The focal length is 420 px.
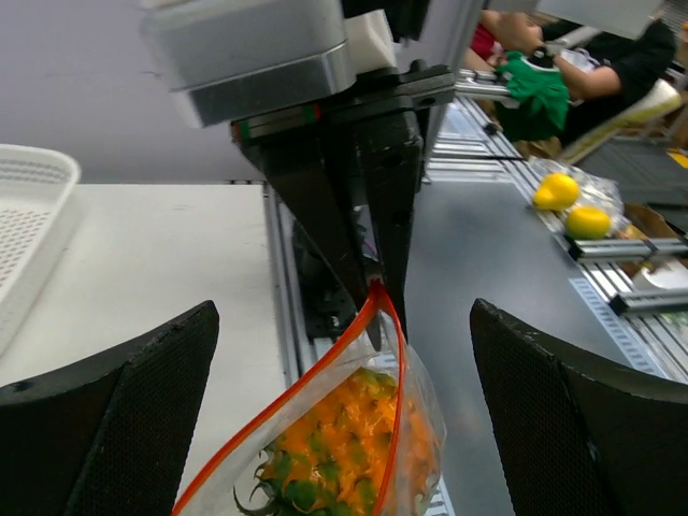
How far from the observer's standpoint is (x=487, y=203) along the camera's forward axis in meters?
0.840

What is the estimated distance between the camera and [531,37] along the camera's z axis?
1403 mm

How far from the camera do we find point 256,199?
2.405ft

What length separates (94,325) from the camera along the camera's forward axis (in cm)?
50.3

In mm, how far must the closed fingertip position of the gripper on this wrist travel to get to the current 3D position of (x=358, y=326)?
52

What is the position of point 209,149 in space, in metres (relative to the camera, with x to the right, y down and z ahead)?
(-0.251, -0.202, 0.758)

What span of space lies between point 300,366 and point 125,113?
510 mm

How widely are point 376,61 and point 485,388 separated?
11.4 cm

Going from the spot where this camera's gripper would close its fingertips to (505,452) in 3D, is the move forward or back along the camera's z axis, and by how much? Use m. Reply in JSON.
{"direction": "back", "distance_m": 0.028}

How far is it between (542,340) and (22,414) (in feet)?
0.357

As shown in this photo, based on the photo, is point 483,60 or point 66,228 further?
point 483,60

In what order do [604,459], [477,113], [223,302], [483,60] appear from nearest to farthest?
[604,459] < [223,302] < [477,113] < [483,60]

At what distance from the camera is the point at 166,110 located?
0.693 m

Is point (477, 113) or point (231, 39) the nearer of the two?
point (231, 39)

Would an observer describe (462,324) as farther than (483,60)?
No

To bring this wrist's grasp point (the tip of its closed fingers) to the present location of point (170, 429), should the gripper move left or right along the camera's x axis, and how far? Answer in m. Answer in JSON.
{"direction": "left", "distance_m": 0.045}

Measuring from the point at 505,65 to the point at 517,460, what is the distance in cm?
147.8

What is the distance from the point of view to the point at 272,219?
70.1cm

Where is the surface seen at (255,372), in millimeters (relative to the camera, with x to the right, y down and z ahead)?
(-109, 131, 494)

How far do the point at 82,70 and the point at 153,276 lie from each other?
34.1 centimetres

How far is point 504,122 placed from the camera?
1.365 m

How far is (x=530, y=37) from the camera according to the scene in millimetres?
1405

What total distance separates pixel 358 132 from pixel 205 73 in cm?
6.3

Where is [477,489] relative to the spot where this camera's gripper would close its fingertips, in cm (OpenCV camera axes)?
(13.8, 22.1, 28.5)

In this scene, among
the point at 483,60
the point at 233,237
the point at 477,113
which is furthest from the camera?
the point at 483,60

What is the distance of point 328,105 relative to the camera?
143mm

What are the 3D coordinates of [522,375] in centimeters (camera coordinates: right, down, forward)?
(4.5, 3.0, 10.8)
